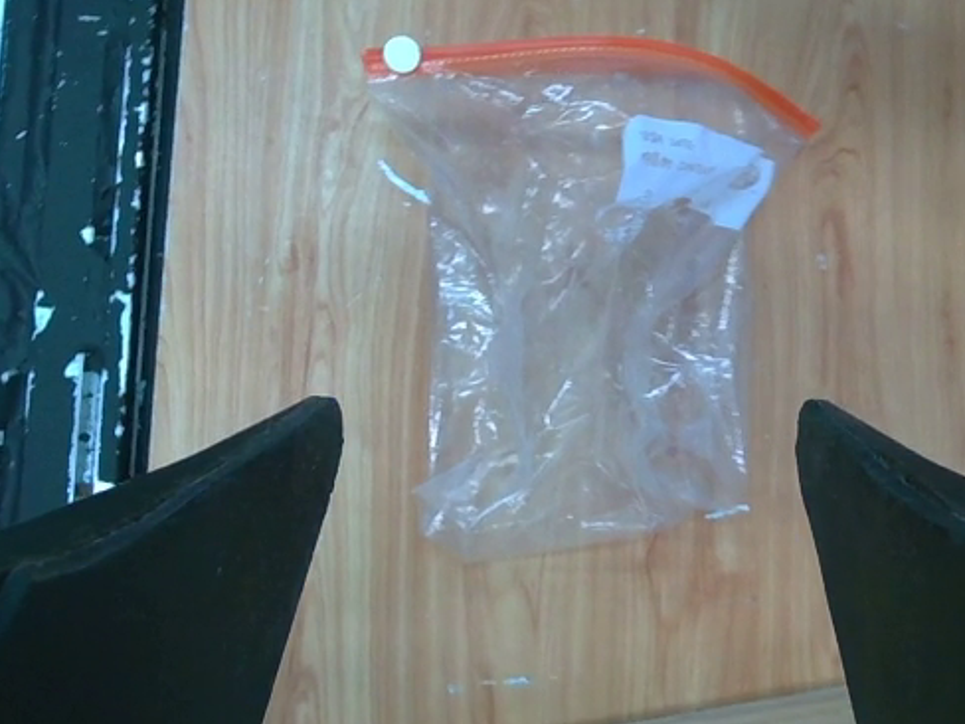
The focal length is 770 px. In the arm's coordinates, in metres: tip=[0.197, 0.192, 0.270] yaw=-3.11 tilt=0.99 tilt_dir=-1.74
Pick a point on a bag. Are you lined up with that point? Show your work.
Bag: at (602, 167)
Going straight down, the gripper lands at: (446, 401)
Gap right in the image ~ 0.072 m
Gap up in the image ~ 0.119 m
Image right, in the arm's axes = (cos(yaw), sin(yaw)) = (cos(-3.11), sin(-3.11)) = (-1.000, -0.032)
Image up, in the arm's axes = (-sin(yaw), cos(yaw)) = (0.032, -1.000)
Move = gap right * image right + gap up * image up = 0.072 * (-1.000, -0.032) + 0.119 * (0.032, -1.000) = (-0.068, -0.121) m
Goal = tip + move = (0.197, 0.192) + (-0.068, -0.121) = (0.129, 0.071) m
Length of the move = sqrt((-0.068)**2 + (-0.121)**2) = 0.139 m
Lined up (within 0.02 m)? 0.139 >= 0.02, so no
